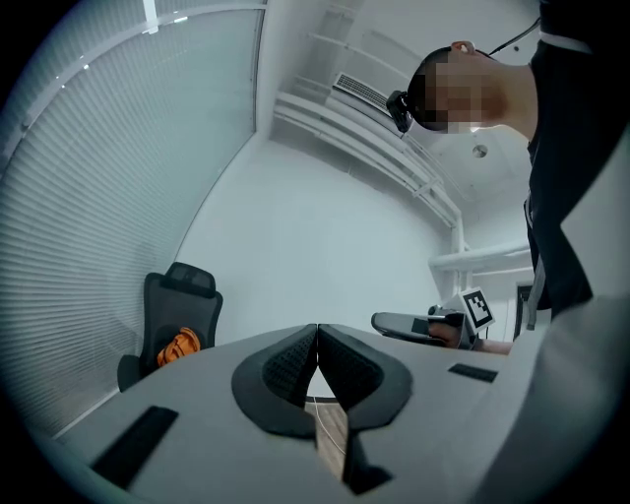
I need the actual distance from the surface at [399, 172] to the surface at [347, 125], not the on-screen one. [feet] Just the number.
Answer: 2.8
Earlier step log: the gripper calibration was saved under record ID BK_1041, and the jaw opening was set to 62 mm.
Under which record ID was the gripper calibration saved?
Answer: The gripper calibration was saved under record ID BK_1041.
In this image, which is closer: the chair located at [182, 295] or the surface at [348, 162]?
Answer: chair located at [182, 295]
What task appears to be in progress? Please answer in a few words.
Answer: Operating hand-held gripper devices.
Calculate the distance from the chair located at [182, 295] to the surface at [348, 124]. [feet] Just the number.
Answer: 6.8
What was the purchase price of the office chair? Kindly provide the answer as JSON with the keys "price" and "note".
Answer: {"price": null, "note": "The purchase price of the chair cannot be determined from the photo."}
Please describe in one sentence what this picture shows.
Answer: A fisheye view shows a dark-jawed gripper in the foreground of a white-walled room, with a person in dark clothing on the right, a dark office chair holding an orange item on the left, and a ribbed, translucent surface beside it.
